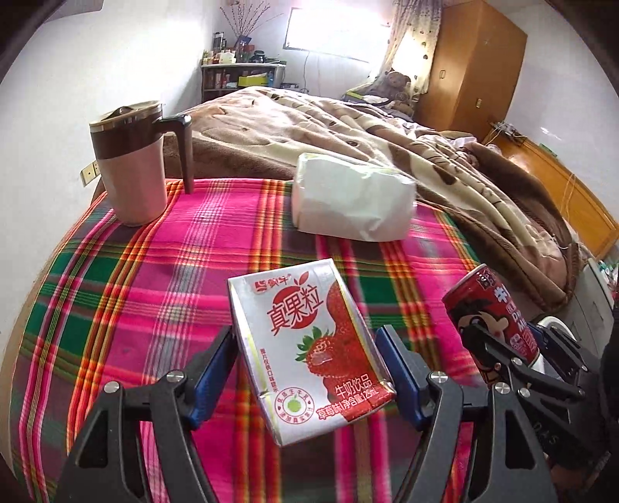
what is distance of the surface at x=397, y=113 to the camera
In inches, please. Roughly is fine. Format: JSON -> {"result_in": 70}
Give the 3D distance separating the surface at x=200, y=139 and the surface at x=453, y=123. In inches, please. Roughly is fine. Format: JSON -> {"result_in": 76}
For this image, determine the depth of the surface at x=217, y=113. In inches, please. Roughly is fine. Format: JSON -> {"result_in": 23}
